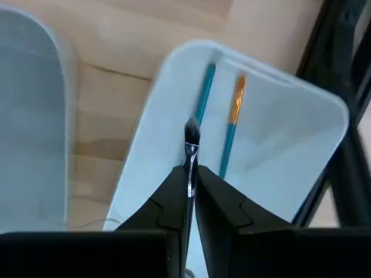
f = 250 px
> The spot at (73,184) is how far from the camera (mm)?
243 millimeters
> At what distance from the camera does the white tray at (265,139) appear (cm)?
25.9 centimeters
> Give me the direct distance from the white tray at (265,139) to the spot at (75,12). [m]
0.207 meters
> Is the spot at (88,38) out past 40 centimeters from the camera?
Nope
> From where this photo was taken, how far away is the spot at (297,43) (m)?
0.243 meters
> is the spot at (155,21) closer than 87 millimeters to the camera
Nope
